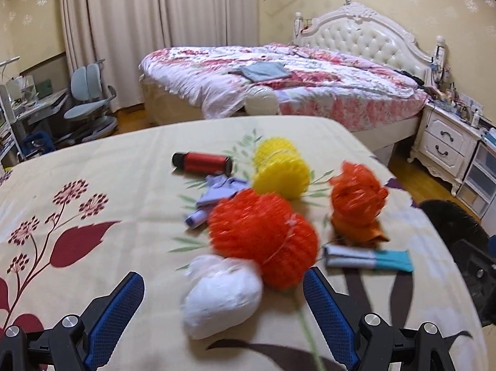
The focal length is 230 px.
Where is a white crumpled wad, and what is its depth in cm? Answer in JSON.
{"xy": [221, 306], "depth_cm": 11.3}
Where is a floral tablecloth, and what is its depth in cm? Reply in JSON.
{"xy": [68, 193], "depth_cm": 26.5}
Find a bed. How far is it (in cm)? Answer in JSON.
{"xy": [295, 76], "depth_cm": 68.5}
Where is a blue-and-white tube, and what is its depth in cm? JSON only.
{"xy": [368, 260], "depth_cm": 15.3}
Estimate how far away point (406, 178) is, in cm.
126.0
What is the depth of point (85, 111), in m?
1.741
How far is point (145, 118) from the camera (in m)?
2.265
